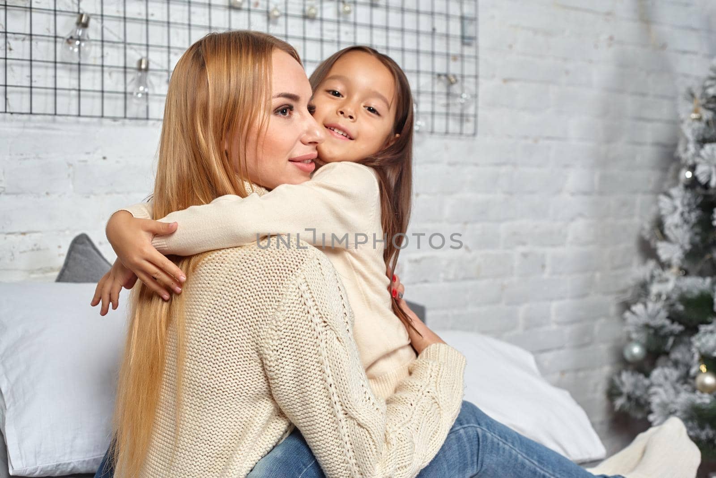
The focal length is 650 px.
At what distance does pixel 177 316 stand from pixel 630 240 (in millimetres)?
2023

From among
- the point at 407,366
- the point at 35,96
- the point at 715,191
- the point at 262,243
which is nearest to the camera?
the point at 262,243

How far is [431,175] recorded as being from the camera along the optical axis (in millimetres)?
2008

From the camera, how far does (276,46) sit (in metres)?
0.98

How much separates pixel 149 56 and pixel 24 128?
1.11 feet

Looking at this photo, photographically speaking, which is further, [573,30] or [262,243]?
[573,30]

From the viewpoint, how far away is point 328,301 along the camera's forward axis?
814 millimetres

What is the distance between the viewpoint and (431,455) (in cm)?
92

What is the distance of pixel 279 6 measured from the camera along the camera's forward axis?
69.0 inches

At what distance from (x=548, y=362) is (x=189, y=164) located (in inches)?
69.0

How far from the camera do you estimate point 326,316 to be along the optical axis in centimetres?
80

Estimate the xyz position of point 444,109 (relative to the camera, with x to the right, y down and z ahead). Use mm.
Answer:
(266, -398, 2010)

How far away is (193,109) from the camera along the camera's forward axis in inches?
36.7

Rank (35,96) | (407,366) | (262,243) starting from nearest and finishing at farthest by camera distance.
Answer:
(262,243)
(407,366)
(35,96)

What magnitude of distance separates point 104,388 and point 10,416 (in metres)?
0.15

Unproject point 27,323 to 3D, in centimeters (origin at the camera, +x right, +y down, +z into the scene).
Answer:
(-61, 15, 120)

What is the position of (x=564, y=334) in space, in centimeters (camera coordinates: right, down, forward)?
(74, 34, 235)

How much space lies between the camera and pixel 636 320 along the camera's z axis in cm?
216

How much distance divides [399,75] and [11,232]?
0.96 meters

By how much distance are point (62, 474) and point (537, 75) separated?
5.87 feet

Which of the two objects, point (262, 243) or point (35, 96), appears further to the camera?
point (35, 96)

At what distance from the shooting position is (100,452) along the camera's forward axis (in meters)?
1.12

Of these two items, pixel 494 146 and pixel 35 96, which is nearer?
pixel 35 96
